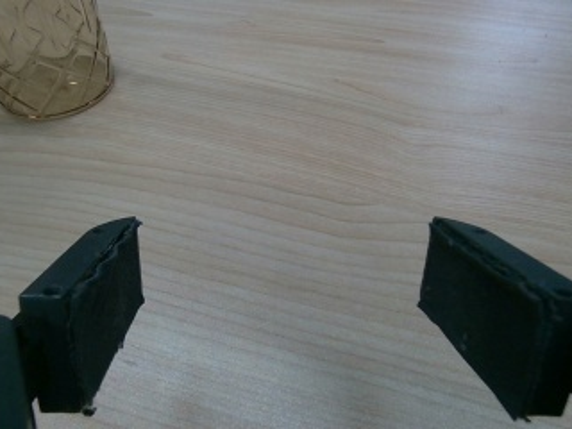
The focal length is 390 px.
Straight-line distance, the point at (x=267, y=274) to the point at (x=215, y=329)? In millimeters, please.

Approx. 30 millimeters.

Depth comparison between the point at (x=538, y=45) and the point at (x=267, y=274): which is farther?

The point at (x=538, y=45).

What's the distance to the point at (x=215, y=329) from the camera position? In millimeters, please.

Approx. 139 millimeters.

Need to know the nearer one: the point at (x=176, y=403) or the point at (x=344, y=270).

The point at (x=176, y=403).

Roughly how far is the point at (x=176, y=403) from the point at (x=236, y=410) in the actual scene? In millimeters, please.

Approx. 20 millimeters.

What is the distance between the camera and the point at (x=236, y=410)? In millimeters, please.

Approx. 123 millimeters.

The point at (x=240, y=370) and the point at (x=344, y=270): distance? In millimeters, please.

Approx. 56 millimeters.

